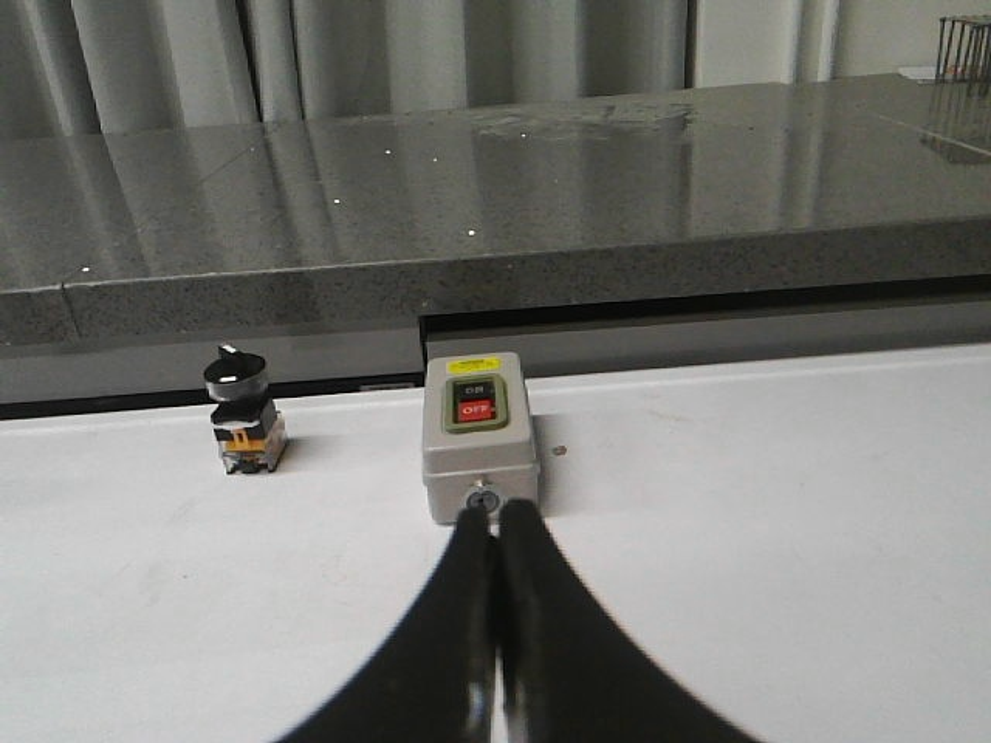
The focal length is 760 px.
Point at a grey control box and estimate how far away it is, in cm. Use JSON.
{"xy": [479, 448], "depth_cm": 37.5}
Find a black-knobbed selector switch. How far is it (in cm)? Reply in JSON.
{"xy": [242, 410], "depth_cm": 43.2}
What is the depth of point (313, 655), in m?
0.330
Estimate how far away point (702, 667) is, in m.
0.308
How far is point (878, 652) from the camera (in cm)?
30.8
